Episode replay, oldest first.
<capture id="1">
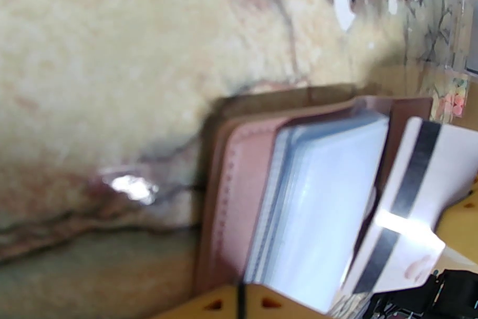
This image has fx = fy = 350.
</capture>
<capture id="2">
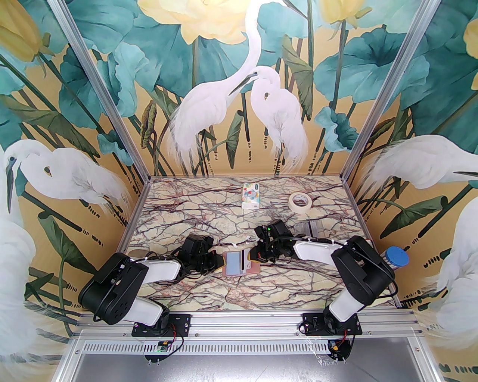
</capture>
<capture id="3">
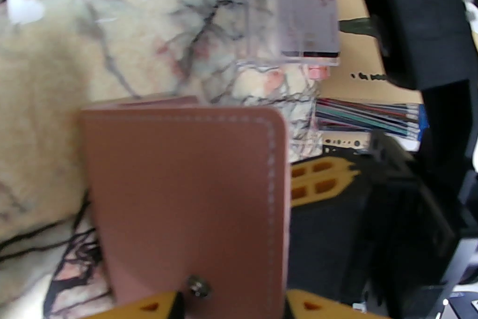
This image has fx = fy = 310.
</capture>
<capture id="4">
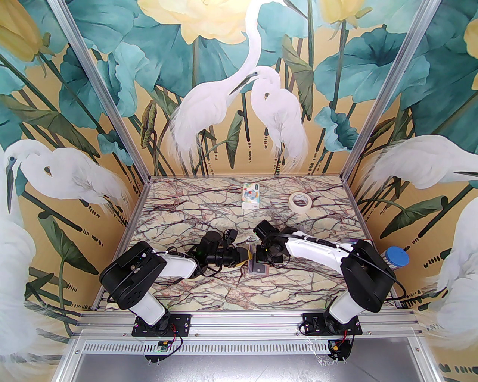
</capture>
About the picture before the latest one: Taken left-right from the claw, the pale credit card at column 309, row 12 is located 8 centimeters to the right.
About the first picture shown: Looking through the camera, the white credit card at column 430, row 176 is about 13 centimeters away.
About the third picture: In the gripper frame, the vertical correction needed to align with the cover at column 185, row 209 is 3 centimeters up.
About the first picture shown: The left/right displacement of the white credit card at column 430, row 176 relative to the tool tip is 9 centimeters to the right.
